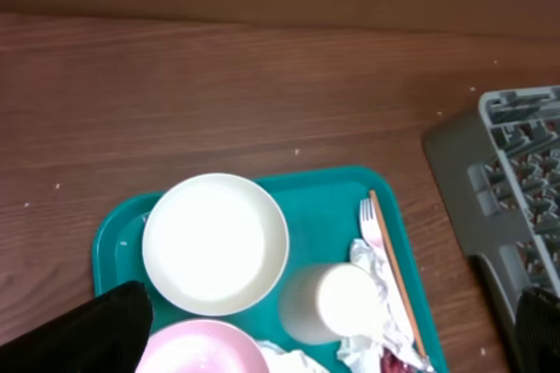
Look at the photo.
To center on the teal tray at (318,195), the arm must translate left.
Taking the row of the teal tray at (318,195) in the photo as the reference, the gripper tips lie below it.
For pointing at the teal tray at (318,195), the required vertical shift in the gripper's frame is down.
